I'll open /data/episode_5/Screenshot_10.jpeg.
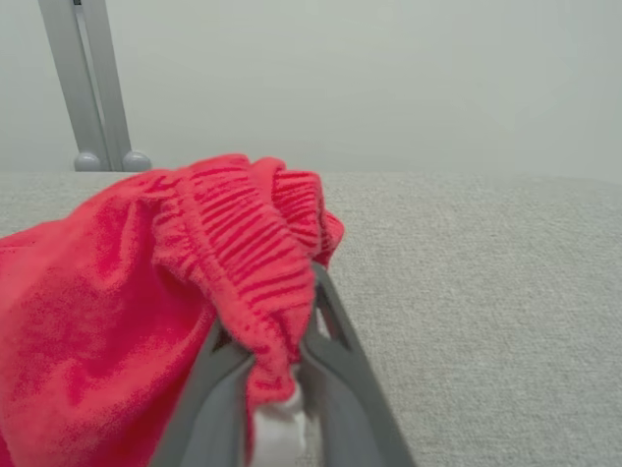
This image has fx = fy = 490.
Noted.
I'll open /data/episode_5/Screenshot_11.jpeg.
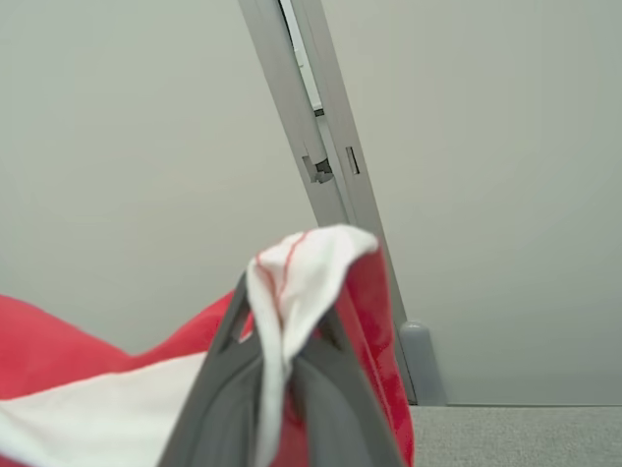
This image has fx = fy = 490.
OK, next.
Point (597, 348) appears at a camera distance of 60.2 cm.
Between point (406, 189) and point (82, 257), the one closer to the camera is point (406, 189).
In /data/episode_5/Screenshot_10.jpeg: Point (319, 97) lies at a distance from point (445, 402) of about 49.9 cm.
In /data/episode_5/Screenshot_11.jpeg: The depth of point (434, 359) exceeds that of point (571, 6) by 22.7 cm.
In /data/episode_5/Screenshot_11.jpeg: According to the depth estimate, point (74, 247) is 74.7 cm from the camera.
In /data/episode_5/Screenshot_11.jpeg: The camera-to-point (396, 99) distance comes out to 52.4 cm.
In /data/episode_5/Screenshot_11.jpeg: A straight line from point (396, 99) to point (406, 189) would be 10.4 cm long.
